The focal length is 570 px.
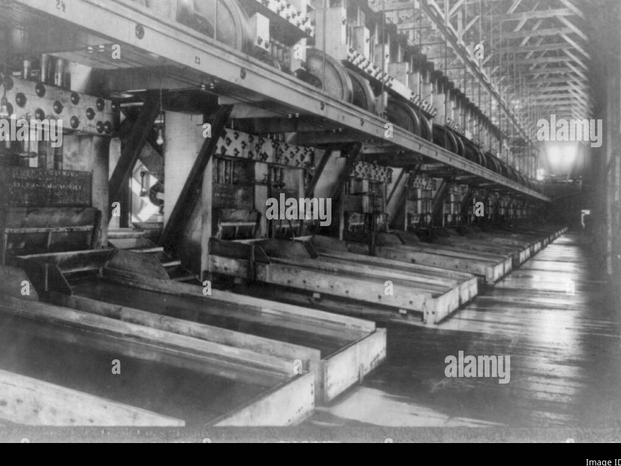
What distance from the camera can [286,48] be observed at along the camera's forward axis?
683 cm

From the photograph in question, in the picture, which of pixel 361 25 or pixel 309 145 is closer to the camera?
pixel 309 145

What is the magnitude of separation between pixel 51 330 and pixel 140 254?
4.09 feet

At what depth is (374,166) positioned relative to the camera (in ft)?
27.8

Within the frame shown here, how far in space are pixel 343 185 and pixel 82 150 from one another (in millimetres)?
3468

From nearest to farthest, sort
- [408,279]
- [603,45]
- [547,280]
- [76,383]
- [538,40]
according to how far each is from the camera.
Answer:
[76,383]
[408,279]
[547,280]
[603,45]
[538,40]

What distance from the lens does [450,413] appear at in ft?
8.67

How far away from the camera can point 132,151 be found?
402 centimetres

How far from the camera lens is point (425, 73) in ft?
40.4

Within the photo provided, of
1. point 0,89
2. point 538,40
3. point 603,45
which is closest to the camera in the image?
point 0,89

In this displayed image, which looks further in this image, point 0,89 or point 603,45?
point 603,45

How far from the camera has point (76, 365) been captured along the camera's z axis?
242 centimetres

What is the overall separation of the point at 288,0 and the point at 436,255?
359 cm

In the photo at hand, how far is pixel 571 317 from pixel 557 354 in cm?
152

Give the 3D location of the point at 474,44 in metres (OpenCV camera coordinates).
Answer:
(3.51, -4.05, 12.44)

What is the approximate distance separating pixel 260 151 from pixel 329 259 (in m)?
1.29

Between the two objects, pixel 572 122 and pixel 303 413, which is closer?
pixel 303 413

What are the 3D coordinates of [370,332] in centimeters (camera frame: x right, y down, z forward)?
(35, 58, 335)

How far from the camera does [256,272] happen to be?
497 cm

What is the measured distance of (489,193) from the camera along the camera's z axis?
14962mm

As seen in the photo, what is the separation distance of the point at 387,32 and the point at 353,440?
365 inches

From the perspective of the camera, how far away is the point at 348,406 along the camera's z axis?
268 centimetres

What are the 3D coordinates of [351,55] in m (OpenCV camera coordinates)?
(0.56, -2.46, 7.99)
